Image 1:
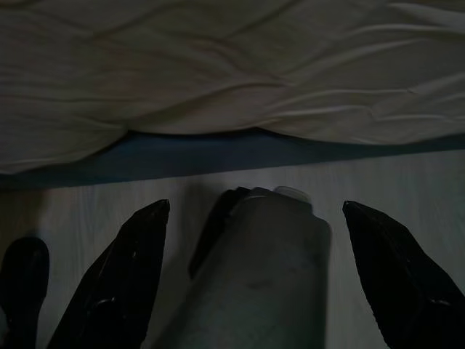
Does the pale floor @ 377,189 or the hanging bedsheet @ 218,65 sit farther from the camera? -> The pale floor
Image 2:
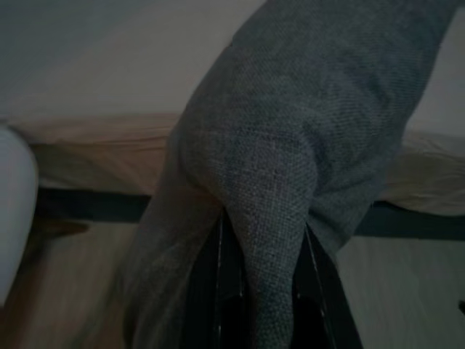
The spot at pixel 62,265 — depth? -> 79.6 cm
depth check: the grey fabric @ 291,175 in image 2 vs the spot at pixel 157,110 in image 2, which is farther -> The spot at pixel 157,110 in image 2
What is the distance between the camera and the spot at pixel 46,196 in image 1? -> 51.3 cm
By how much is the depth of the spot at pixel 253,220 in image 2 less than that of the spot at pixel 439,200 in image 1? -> 48.5 cm
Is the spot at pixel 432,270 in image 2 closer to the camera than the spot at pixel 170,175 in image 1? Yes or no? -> No
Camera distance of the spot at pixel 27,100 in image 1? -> 17.1 cm
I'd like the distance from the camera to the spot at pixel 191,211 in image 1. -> 51.6 cm
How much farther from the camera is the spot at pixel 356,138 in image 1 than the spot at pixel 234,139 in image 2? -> 19.8 cm
